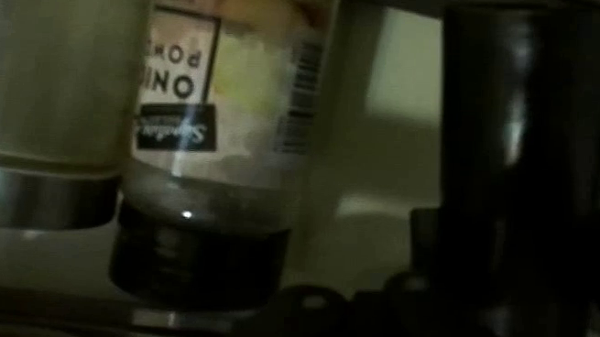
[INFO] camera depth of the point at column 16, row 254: 7.7 inches
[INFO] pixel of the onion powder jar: column 240, row 48
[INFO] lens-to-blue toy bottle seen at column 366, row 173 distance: Not in frame
